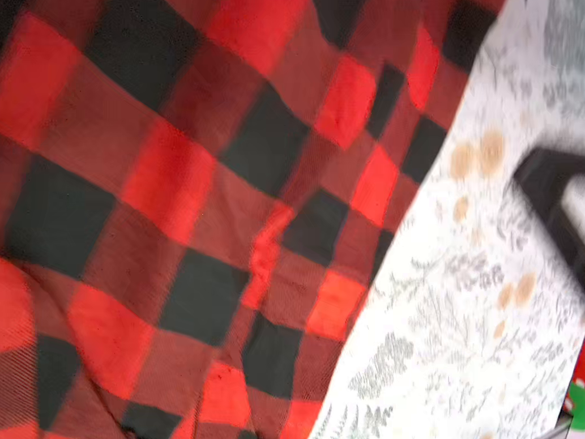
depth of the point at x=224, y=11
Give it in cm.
17.9 centimetres.
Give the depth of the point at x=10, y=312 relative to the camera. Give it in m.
0.157 metres.
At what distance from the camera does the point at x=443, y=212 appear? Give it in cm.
30.5 centimetres.
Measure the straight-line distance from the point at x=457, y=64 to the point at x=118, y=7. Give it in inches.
8.2 inches.
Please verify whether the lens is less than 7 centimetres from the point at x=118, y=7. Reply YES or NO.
NO.
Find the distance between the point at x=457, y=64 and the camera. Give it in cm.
26.1 centimetres.
